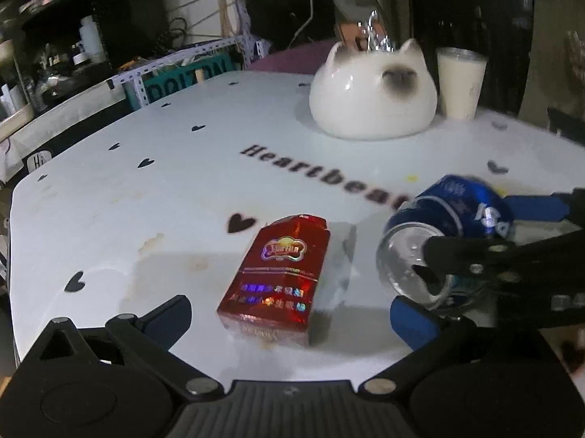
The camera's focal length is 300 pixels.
Tell me the width of the red cigarette pack near (275, 277) in the real world. (in mm)
51 mm

Find which of the cream cup near (459, 83) and the white table near (130, 216) lies farther from the camera.
the cream cup

Determine the distance from the white ceramic cat near (372, 95) to the white table near (130, 216). (in mm)
303 mm

